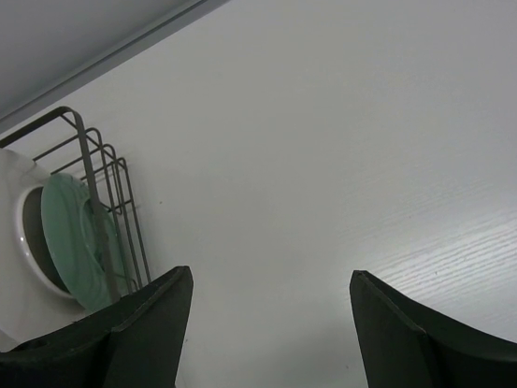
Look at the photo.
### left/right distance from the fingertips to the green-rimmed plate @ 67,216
19 centimeters left.

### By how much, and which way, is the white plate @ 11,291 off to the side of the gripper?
21 centimeters left.

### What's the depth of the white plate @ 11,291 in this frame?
29 centimeters.

